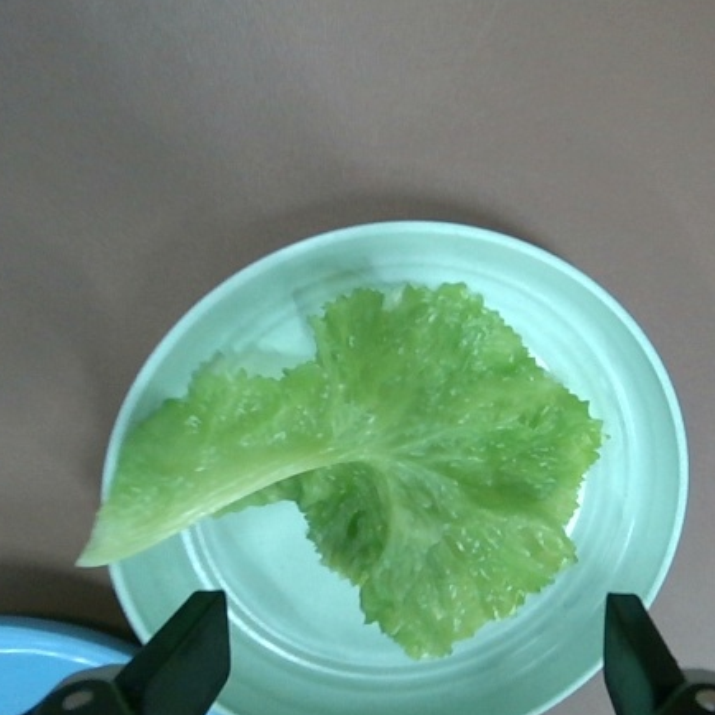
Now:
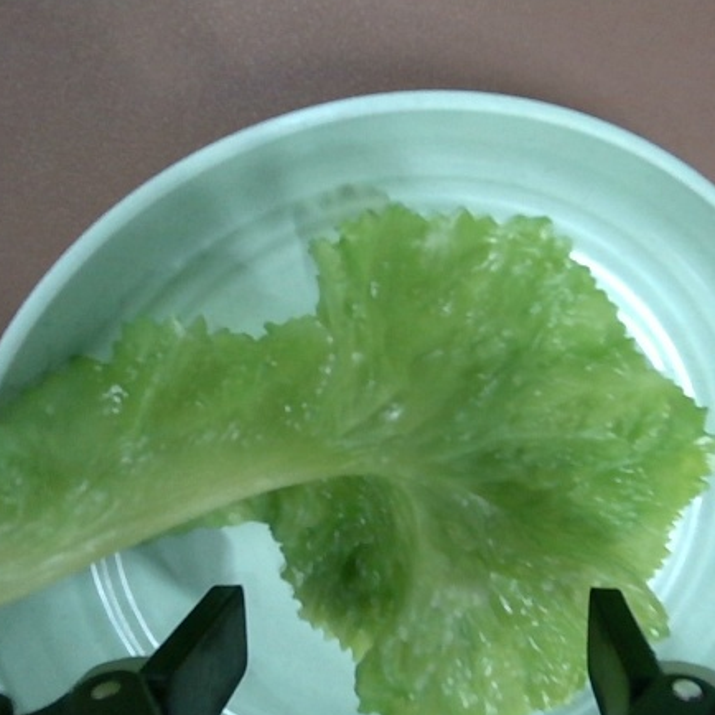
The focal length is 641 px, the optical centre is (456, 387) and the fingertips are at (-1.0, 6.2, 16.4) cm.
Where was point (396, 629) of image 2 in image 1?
[383, 562]
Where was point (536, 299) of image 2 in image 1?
[462, 336]
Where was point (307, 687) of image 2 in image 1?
[331, 617]
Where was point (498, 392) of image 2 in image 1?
[440, 401]
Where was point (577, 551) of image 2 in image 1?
[509, 507]
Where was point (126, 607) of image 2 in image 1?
[204, 560]
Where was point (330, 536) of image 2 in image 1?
[337, 506]
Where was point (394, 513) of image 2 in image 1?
[376, 486]
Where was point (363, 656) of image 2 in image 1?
[363, 583]
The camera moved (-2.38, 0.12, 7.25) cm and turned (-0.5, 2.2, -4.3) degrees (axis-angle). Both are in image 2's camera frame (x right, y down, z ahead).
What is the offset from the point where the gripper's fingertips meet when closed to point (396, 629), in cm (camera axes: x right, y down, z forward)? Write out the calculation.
Same point in image 1: (383, 562)
Lens distortion: small
Corrected for the turn = (383, 562) rotated by (0.5, -2.2, 4.3) degrees = (345, 550)
Disparity in y = 550 - 629 = -79 px
Pixels from centre = 550 - 387 = 163 px
Depth = (focal length · move down - pixels from centre · move ahead) / disparity = (641 · 0.12 - 163 · 7.25) / (-79) = (76.92 - 1181.75) / (-79) = -1104.83 / (-79) = 14.0 cm
Right of the camera = (x - centre x) · depth / focal length = (396 - 456) · 14.0 / 641 = -1.3 cm
Down from the camera = (y - centre y) · depth / focal length = (629 - 387) · 14.0 / 641 = 5.3 cm
From the fingertips = (right, down, depth) - fingertips = (-1.3, 5.3, 14.0) - (-1.0, 6.2, 16.4) = (-0.3, -0.9, -2.4) cm
If I closed now, would that point be between the fingertips? maybe
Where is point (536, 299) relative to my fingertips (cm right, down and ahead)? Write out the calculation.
Same point in image 1: (462, 336)
Lens distortion: small
Corrected for the turn = (462, 336) rotated by (0.5, -2.2, 4.3) degrees = (441, 330)
Disparity in x = 441 - 536 = -95 px
Pixels from centre = 441 - 456 = -15 px
Depth = (focal length · move right - pixels from centre · move ahead) / disparity = (641 · (-2.38) - (-15) · 7.25) / (-95) = (-1525.58 - (-108.75)) / (-95) = -1416.83 / (-95) = 14.9 cm
Right of the camera = (x - centre x) · depth / focal length = (536 - 456) · 14.9 / 641 = 1.9 cm
Down from the camera = (y - centre y) · depth / focal length = (299 - 387) · 14.9 / 641 = -2.0 cm
From the fingertips = (right, down, depth) - fingertips = (1.9, -2.0, 14.9) - (-1.0, 6.2, 16.4) = (2.9, -8.2, -1.5) cm
If I closed now, would that point be between the fingertips? no
